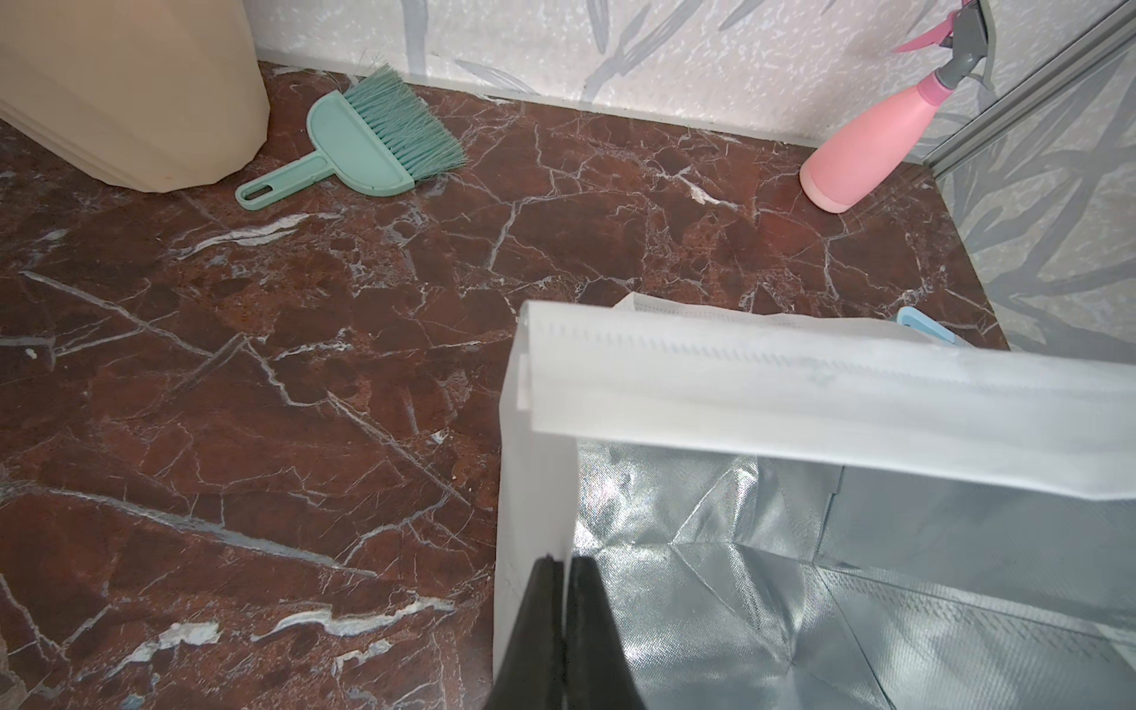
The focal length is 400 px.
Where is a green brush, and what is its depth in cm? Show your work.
Position in the image: (380, 141)
Opposite edges: (245, 207), (430, 111)
Apparent span = sqrt((430 - 245)^2 + (207 - 111)^2) = 208 px
Actual span: about 19.0 cm
Depth = focal length * actual span / apparent span = 400 * 19.0 / 208 = 36.5 cm
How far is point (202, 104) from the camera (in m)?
0.286
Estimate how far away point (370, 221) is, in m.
0.369
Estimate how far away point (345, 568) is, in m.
0.280
